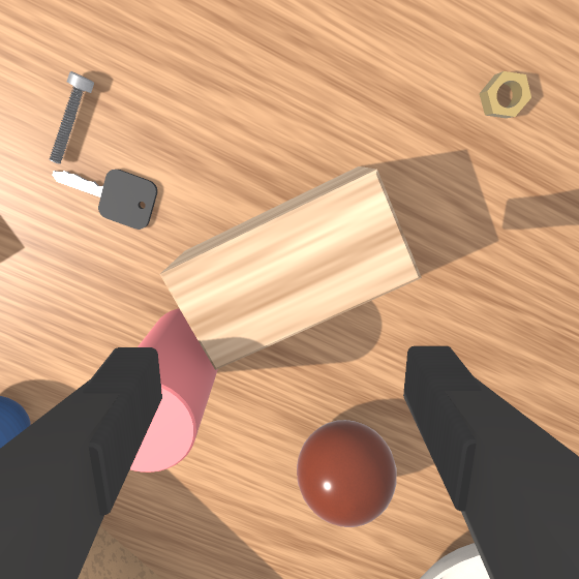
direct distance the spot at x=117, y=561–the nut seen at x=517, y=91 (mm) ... 365
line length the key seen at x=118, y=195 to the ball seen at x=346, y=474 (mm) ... 188
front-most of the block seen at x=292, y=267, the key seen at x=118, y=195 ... block
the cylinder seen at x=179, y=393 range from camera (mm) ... 180
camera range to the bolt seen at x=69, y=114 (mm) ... 224
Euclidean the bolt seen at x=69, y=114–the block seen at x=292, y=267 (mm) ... 137
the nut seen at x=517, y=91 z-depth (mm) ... 224
